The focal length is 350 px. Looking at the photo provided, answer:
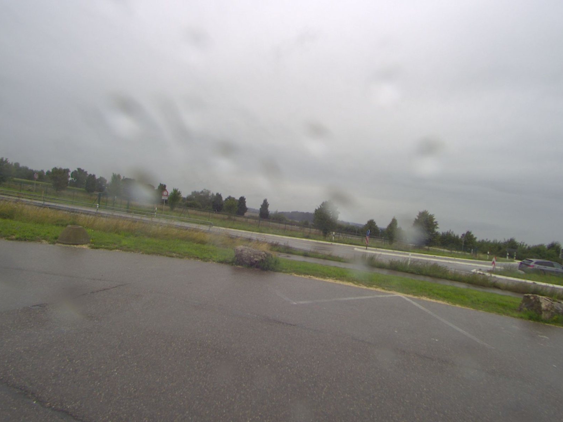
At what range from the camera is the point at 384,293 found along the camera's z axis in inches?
307

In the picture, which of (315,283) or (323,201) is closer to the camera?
(315,283)

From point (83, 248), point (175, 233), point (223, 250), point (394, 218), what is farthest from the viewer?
point (394, 218)

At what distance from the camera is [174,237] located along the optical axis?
38.5 ft

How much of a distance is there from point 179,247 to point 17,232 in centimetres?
404

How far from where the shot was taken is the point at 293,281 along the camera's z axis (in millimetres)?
7774

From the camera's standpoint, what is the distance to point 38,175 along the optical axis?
121ft

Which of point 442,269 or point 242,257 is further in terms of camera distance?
point 442,269

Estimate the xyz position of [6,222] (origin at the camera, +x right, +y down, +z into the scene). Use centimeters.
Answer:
(-778, 32, 980)

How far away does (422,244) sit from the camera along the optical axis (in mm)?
49335

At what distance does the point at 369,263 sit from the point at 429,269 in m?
3.59

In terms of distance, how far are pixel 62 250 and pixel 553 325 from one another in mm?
10439

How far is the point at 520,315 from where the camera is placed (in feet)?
23.7

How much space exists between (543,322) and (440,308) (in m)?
2.14

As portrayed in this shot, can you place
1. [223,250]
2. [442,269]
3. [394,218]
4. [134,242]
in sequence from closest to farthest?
[134,242] → [223,250] → [442,269] → [394,218]

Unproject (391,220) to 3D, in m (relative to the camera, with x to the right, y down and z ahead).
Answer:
(20.50, 1.75, 64.43)

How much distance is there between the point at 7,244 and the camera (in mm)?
7685

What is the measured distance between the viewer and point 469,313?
6.87 meters

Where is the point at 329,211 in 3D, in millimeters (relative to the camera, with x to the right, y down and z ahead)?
(5949, 126, 43367)

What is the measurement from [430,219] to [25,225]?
4866 cm

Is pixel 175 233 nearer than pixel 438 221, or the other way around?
pixel 175 233

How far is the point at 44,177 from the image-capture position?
1467 inches

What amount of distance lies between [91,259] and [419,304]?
6889mm
